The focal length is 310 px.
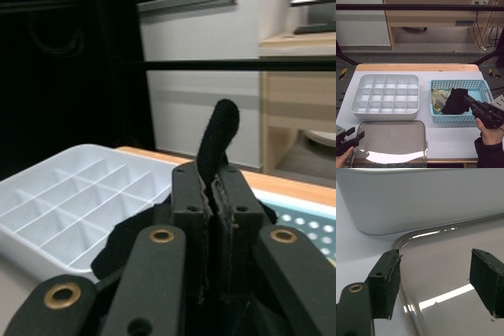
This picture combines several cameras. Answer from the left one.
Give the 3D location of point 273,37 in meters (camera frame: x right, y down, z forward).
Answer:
(0.512, -0.634, 1.452)

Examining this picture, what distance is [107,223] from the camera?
46.5 centimetres

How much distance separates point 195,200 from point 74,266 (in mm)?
312

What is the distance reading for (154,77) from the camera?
1807mm

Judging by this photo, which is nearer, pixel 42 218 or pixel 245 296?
pixel 245 296

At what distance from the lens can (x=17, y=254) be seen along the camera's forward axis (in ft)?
1.33

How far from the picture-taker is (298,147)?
1970mm

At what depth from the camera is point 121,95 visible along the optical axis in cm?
166.9

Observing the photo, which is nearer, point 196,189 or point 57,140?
point 196,189

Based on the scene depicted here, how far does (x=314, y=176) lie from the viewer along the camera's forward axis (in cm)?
162.8

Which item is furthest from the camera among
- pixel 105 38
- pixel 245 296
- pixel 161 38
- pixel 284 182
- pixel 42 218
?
pixel 161 38

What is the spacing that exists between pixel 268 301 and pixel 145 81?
1.65 metres

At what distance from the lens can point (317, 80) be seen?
4.424 feet

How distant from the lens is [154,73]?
5.896 ft

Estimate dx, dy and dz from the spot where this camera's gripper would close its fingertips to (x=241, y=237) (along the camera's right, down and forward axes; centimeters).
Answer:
(0.7, 1.1, -3.5)

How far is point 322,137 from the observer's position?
183.0 centimetres

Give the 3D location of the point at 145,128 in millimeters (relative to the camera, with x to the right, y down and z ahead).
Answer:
(-132, -232, 1776)

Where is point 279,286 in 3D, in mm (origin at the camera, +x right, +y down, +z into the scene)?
(22, 23, 58)

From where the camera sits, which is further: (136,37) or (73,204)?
(136,37)

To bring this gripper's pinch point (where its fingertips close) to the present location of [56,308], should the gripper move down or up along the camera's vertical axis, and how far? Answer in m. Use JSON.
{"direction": "down", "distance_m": 0.018}

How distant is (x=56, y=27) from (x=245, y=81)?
37.13 inches

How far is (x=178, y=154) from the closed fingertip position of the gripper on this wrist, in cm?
185.8

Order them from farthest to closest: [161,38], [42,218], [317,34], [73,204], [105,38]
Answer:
[161,38] > [105,38] > [317,34] > [73,204] > [42,218]

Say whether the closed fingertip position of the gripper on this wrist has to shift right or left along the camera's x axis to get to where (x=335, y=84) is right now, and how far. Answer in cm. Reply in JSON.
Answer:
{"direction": "right", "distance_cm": 72.6}

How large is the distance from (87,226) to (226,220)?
0.36 m

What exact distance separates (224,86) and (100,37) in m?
0.68
